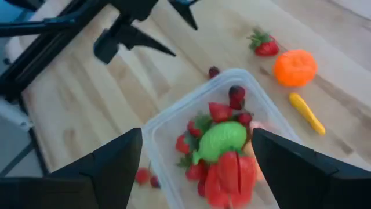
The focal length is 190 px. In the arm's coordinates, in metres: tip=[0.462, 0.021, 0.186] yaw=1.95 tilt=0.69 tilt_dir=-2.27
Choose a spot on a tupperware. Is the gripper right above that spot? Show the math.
Tupperware: pixel (155, 133)
Spot straight below the gripper: (235, 143)
Offset right in the picture ≈ -0.138 m
Offset up in the picture ≈ 0.021 m
Picture right, in the arm's axes = (cos(yaw), sin(yaw)) = (cos(1.95), sin(1.95)) = (-0.370, 0.929)
Picture up, in the arm's axes = (-sin(yaw), cos(yaw)) = (-0.929, -0.370)
Move = offset right · picture right + offset up · picture up = -0.138 · (-0.370, 0.929) + 0.021 · (-0.929, -0.370) = (0.032, -0.136) m
Target = tip + move = (0.462, 0.021) + (0.032, -0.136) = (0.494, -0.115) m
Length of the move = √(0.032² + (-0.136)²) = 0.140 m
Lined up (within 0.02 m)? 0.140 ≥ 0.02, so no
